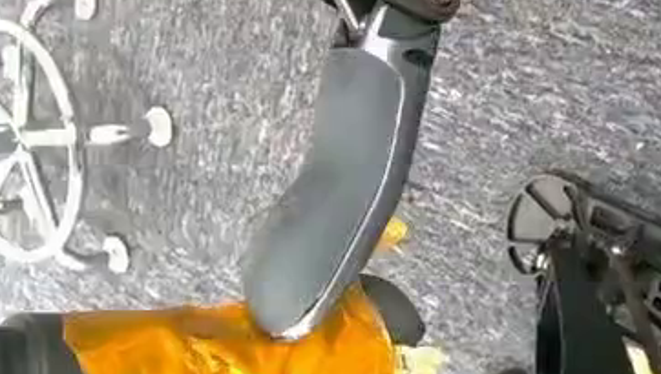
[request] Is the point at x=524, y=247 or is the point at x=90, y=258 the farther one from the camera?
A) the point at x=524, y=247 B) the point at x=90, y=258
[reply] B
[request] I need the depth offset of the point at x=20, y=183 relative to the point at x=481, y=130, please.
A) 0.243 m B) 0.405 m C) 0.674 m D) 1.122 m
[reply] B
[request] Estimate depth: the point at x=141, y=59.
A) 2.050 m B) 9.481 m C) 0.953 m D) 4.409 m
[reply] C
